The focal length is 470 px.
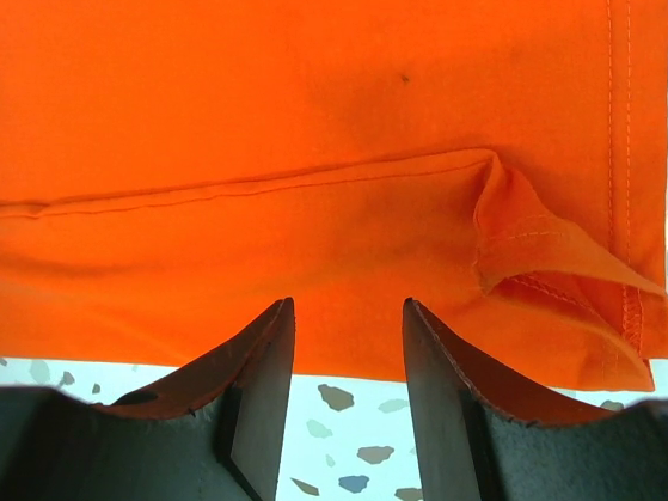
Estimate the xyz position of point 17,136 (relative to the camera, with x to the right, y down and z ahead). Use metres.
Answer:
(-0.160, -0.057, 0.242)

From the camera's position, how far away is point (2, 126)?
0.796 ft

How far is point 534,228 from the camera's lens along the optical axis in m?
0.168

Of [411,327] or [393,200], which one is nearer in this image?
[411,327]

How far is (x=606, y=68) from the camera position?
15.9 cm

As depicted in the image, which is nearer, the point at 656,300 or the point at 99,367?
the point at 656,300

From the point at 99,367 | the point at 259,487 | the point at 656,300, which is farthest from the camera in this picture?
the point at 99,367

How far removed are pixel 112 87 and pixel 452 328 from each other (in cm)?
18.8

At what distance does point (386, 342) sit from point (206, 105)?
0.436ft

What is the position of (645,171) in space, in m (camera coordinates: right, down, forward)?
(0.114, -0.029, 0.166)

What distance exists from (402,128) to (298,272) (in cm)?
7.9

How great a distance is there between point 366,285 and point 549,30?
121 mm

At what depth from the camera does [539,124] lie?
17.1 centimetres

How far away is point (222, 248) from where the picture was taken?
226mm

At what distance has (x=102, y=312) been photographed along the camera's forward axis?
263mm

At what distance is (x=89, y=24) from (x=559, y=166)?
0.208 metres

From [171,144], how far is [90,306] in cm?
11.0

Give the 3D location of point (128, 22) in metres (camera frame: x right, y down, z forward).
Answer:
(-0.088, -0.098, 0.205)

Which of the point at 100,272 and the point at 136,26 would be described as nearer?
the point at 136,26

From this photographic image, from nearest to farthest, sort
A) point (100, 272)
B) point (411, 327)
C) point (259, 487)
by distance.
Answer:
point (259, 487) → point (411, 327) → point (100, 272)

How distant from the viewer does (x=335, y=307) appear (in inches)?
8.58

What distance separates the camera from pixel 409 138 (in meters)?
0.186

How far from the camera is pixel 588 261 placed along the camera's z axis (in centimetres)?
16.2
